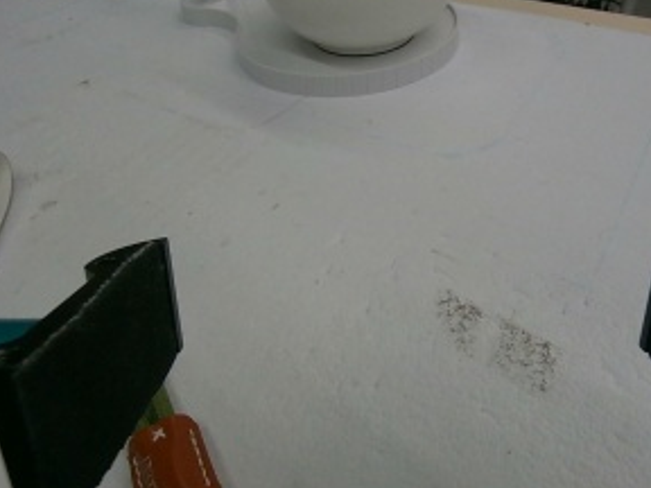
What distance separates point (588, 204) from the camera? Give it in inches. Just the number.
8.9
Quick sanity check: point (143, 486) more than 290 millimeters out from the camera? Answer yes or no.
no
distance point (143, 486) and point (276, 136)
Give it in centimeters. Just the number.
19.9
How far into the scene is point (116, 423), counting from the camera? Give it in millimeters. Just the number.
73
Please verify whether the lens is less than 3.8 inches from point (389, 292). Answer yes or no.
no
